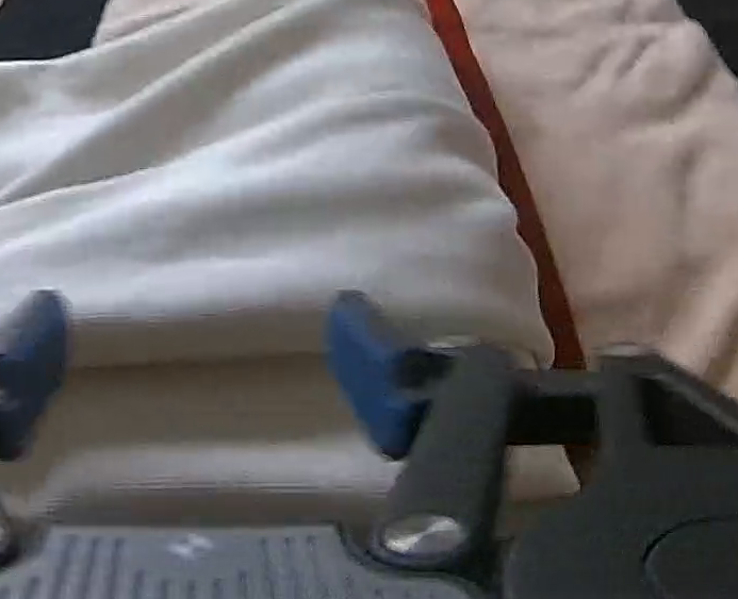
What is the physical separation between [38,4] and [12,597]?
520 millimetres

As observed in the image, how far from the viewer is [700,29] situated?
350 mm

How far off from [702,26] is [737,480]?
342mm

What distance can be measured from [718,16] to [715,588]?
367 millimetres

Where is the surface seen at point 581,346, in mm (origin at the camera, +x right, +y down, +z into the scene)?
(69, 17, 252)

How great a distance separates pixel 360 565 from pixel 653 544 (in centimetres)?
2.5

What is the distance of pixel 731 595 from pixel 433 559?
25 mm

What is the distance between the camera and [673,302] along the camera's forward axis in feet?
0.841

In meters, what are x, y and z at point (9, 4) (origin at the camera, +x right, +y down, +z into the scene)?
(-0.250, -0.203, 0.487)

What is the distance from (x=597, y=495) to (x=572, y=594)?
0.044ft

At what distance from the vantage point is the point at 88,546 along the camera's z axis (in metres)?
0.059

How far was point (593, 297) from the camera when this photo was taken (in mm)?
263

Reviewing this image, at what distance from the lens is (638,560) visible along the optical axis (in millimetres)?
61

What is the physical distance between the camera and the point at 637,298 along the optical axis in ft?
0.853

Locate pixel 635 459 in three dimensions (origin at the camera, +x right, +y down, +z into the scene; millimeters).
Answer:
(26, 16, 75)

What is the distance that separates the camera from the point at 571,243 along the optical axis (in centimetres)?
27.9

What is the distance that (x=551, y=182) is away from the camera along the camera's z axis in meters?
0.299

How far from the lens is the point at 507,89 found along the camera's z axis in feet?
1.107
